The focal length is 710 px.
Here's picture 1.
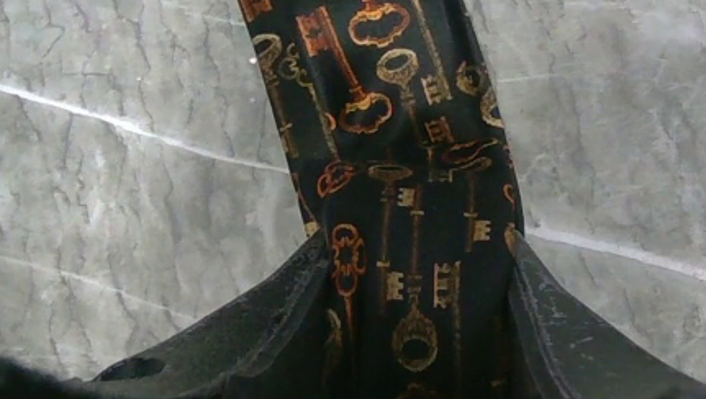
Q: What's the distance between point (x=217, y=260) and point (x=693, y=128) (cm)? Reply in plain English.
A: The distance from point (x=217, y=260) to point (x=693, y=128) is 11.4 centimeters.
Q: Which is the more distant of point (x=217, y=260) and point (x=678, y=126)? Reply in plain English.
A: Given point (x=217, y=260) and point (x=678, y=126), the farther one from the lens is point (x=217, y=260).
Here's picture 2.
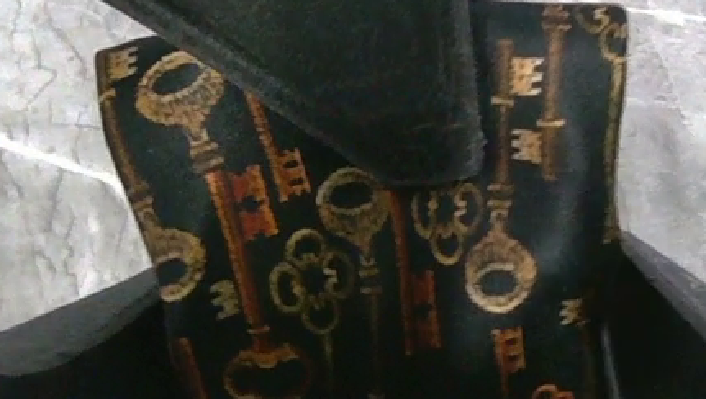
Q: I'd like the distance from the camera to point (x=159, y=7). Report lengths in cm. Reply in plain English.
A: Measured from the camera, point (x=159, y=7) is 7.5 centimeters away.
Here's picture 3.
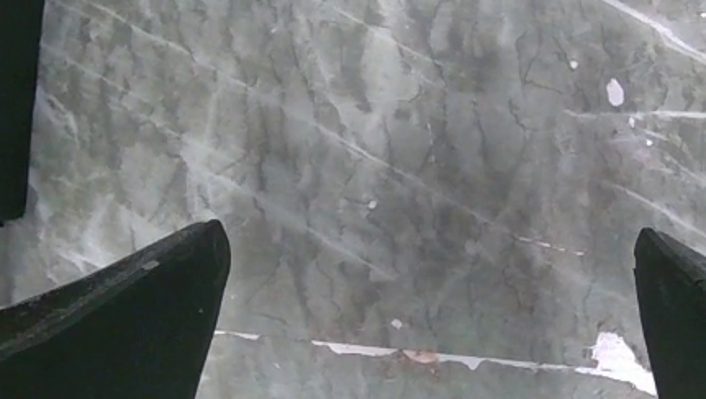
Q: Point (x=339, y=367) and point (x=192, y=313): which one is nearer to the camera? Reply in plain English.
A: Of point (x=192, y=313) and point (x=339, y=367), the one nearer the lens is point (x=192, y=313).
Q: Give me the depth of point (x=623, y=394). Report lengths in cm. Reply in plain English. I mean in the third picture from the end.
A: In camera coordinates, point (x=623, y=394) has a depth of 6.5 centimeters.
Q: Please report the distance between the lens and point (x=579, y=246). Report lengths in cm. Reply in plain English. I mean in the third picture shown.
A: The depth of point (x=579, y=246) is 20.7 centimeters.
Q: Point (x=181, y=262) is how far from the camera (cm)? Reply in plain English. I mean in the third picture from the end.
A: Along the camera's viewing axis, point (x=181, y=262) is 18.0 centimeters out.
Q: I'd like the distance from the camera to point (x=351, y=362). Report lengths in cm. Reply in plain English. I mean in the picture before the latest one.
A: Point (x=351, y=362) appears at a camera distance of 9.5 centimeters.
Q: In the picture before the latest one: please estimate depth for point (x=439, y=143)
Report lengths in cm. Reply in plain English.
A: Relative to the camera, point (x=439, y=143) sits at a depth of 8.4 centimeters.
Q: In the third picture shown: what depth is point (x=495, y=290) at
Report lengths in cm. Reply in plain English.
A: The scene depth at point (x=495, y=290) is 21.0 centimeters.
